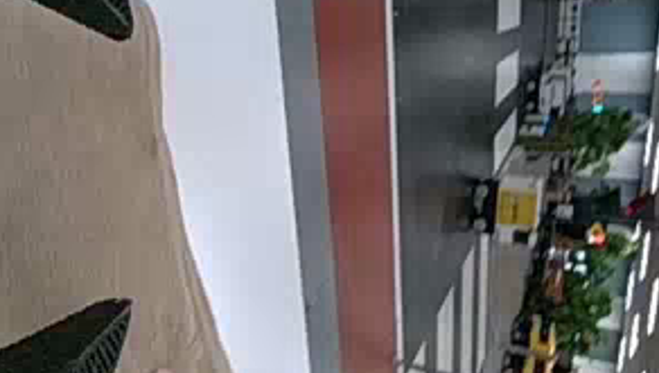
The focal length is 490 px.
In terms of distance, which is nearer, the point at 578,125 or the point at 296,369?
the point at 296,369

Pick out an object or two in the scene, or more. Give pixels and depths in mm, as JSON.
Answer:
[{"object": "towel", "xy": [44, 170], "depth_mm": 293}]

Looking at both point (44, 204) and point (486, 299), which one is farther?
point (486, 299)

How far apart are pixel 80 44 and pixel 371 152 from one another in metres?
2.61

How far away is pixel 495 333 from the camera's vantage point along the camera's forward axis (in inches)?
288.65

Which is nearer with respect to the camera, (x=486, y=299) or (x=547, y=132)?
(x=486, y=299)

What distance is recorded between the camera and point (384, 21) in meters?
2.86

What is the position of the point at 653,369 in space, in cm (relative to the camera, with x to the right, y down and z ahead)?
(566.4, 319.4, 858.9)

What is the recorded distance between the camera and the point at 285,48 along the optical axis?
198.9 cm

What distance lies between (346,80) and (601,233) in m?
3.63

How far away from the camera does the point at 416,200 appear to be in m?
3.67

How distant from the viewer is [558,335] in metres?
9.20

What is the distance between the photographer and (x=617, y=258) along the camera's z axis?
38.232 ft

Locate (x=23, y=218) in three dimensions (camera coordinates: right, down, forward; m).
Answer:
(-0.181, 0.019, 0.288)

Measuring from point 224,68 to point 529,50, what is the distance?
30.132 ft

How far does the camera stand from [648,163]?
1147.7cm

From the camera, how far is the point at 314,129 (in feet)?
7.44

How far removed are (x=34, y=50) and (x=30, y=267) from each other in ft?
0.42
